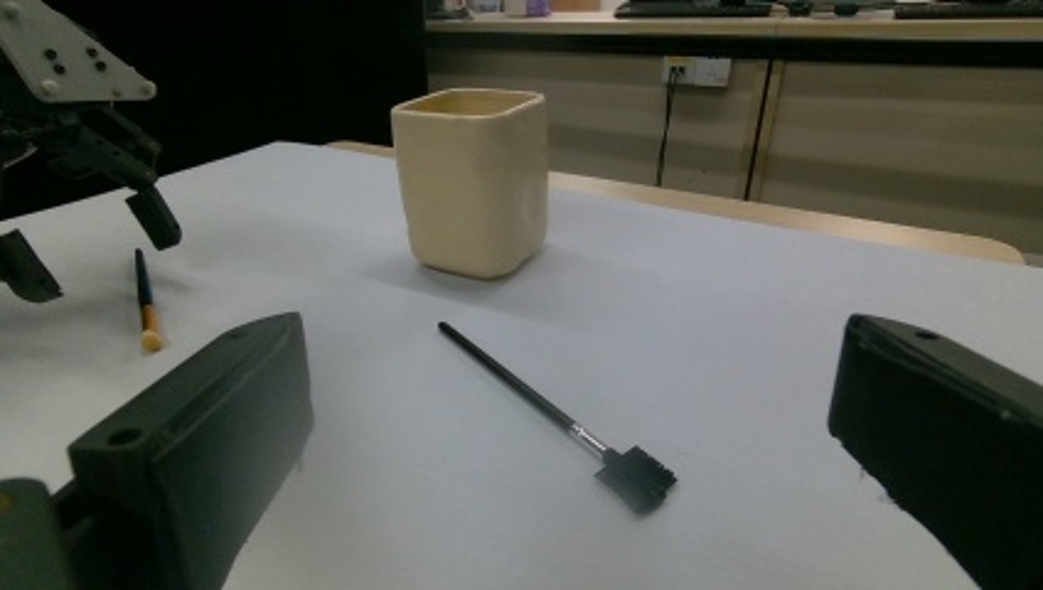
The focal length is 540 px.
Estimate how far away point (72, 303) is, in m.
0.357
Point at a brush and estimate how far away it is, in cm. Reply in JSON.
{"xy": [635, 475], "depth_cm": 21.3}
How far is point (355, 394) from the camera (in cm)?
26.7
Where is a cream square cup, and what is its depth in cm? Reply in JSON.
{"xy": [468, 131], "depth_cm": 30.5}
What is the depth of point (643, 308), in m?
0.326
